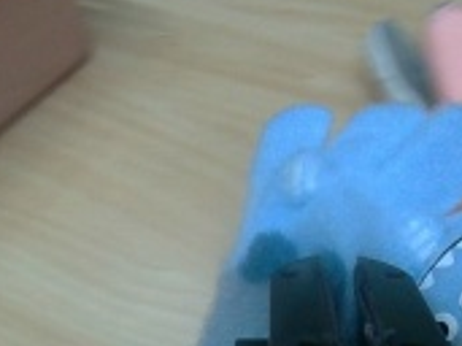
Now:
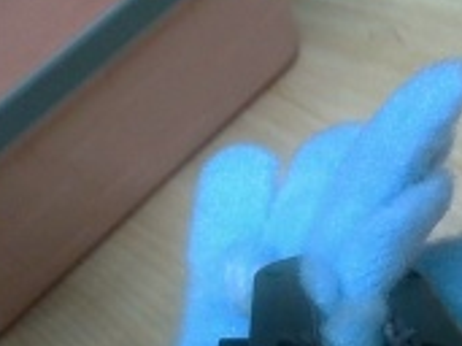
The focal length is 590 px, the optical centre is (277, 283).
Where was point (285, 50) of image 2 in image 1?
[79, 45]
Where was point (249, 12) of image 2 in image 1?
[46, 6]
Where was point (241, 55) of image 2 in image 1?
[41, 44]
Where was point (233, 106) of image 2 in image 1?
[35, 90]
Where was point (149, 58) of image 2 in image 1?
out of view
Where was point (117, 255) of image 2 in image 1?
out of view
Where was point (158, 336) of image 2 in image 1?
out of view
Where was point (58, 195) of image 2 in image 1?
out of view
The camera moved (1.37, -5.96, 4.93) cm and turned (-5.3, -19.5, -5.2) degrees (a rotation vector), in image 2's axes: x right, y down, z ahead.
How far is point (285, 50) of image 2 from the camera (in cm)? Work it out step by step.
Match in image 1: (79, 45)
Lens distortion: small
Without the rotation = (79, 45) rotated by (5.3, 19.5, 5.2) degrees = (307, -16)
Shift in y = -16 - 50 = -66 px
Pixels from centre = -16 - 283 = -299 px
Depth = (focal length * move down - pixels from centre * move ahead) / shift = (590 * (-5.96) - (-299) * 4.93) / (-66) = (-3516.4 - (-1474.07)) / (-66) = -2042.33 / (-66) = 30.9 cm
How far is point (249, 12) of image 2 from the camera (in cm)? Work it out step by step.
Match in image 1: (46, 6)
Lens distortion: small
Without the rotation = (46, 6) rotated by (5.3, 19.5, 5.2) degrees = (279, -54)
Shift in y = -54 - 12 = -66 px
Pixels from centre = -54 - 283 = -337 px
Depth = (focal length * move down - pixels from centre * move ahead) / shift = (590 * (-5.96) - (-337) * 4.93) / (-66) = (-3516.4 - (-1661.41)) / (-66) = -1854.99 / (-66) = 28.1 cm
